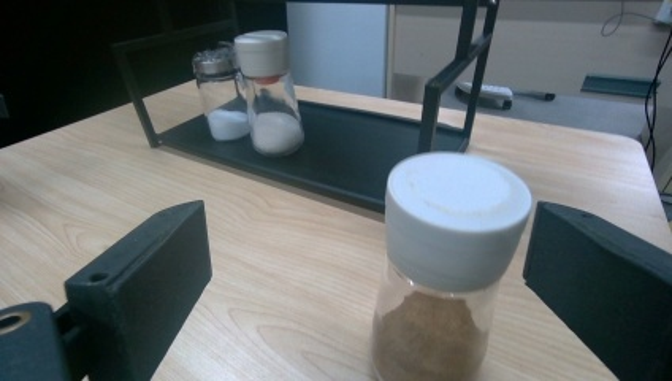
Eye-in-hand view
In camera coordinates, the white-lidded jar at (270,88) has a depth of 39.9 centimetres.
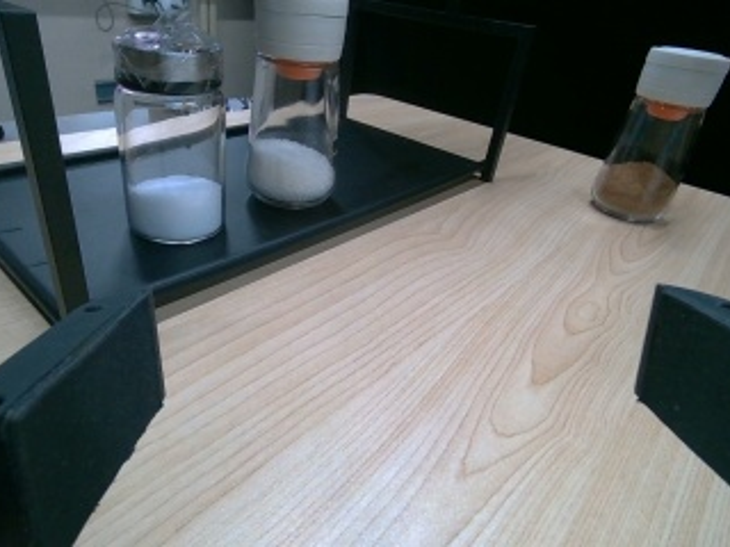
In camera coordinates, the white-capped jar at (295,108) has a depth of 31.9 centimetres.
